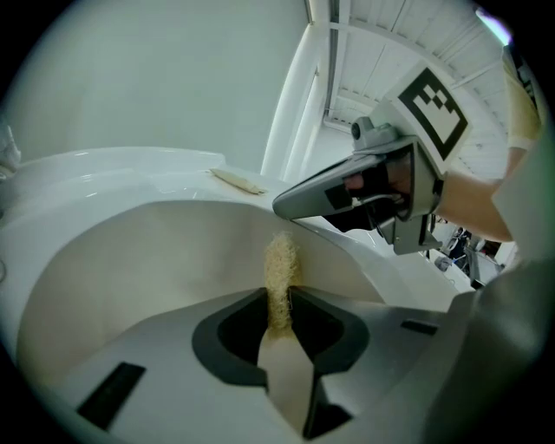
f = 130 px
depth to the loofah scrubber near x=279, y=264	10.9 cm
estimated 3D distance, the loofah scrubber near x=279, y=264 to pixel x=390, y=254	17.0 cm
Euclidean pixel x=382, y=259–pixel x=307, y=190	13.6 cm
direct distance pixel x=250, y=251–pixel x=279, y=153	115.8 cm
